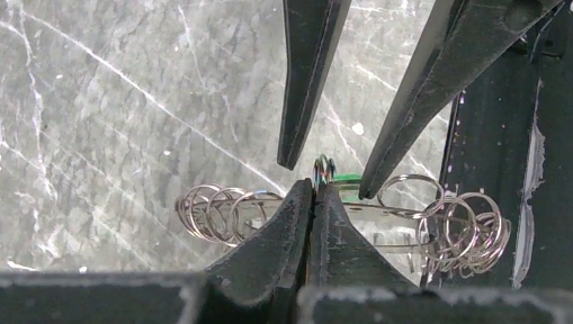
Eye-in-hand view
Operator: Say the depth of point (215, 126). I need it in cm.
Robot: It's about 42.0 centimeters away.
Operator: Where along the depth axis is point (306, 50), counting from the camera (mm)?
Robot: The depth is 128 millimeters.
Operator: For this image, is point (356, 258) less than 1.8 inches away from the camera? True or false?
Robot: false
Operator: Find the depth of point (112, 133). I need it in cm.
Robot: It's roughly 43.1 centimeters from the lens.
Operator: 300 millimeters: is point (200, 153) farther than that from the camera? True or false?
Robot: true
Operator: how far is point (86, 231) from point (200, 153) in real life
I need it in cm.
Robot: It's about 10.8 centimeters.
